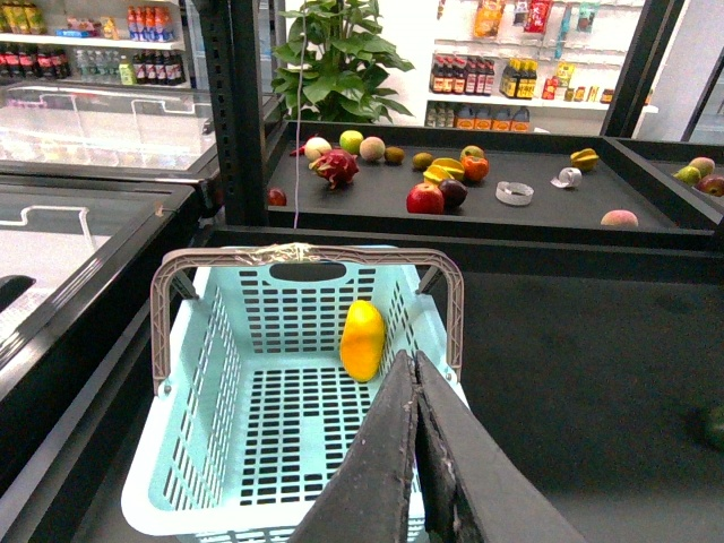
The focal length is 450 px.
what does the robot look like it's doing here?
It seems to be moving fruit into or out of a shopping basket in a store-like setup.
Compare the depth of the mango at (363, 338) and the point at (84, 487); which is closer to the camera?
point at (84, 487)
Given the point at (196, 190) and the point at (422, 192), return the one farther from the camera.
point at (422, 192)
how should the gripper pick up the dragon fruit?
Close gently around its middle so the soft skin and scales don't get crushed.
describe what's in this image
A gripper reaches over a pale mint basket holding one yellow-orange fruit, with assorted fruit on a black surface behind it and shelves of bottles and a leafy plant in the background.
